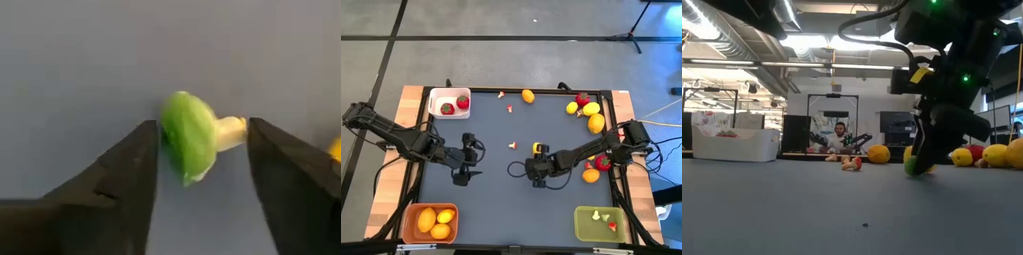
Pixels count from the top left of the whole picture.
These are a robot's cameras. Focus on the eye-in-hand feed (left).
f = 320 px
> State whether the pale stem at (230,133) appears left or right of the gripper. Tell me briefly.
Right for the pale stem at (230,133).
